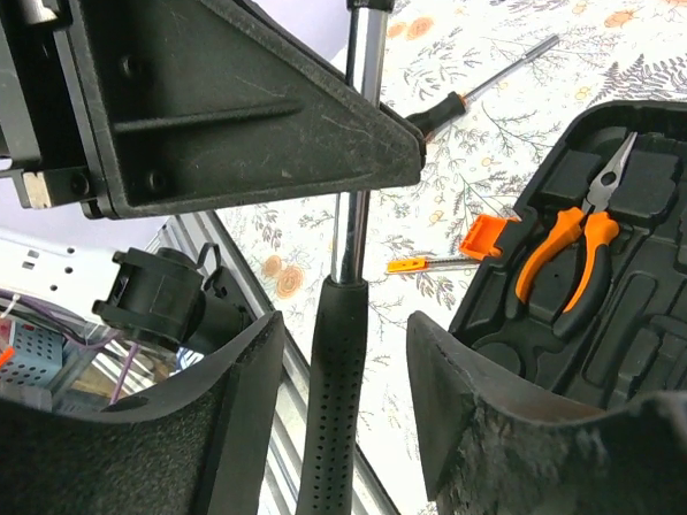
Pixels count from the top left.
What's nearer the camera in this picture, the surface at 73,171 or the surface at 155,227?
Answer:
the surface at 73,171
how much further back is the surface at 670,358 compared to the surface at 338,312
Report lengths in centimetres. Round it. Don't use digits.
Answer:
eleven centimetres
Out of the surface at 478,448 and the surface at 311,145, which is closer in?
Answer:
the surface at 478,448
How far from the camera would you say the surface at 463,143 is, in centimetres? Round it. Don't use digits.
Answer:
forty-four centimetres
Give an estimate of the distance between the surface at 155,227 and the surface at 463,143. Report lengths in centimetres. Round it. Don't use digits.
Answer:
fifty-one centimetres
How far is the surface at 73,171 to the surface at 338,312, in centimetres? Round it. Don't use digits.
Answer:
eight centimetres
